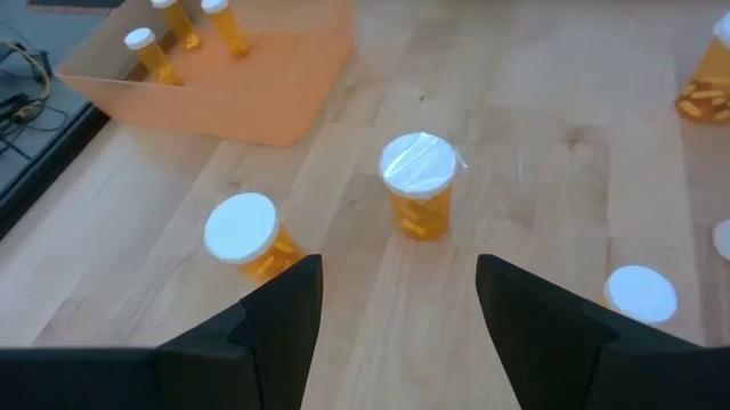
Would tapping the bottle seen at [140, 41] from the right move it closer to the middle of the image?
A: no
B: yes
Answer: A
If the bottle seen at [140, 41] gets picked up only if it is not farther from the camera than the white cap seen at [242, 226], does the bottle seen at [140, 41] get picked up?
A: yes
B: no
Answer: B
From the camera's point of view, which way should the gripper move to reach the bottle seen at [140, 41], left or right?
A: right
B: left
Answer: B
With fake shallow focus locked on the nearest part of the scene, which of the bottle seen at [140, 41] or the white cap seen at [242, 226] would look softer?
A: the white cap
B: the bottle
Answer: B
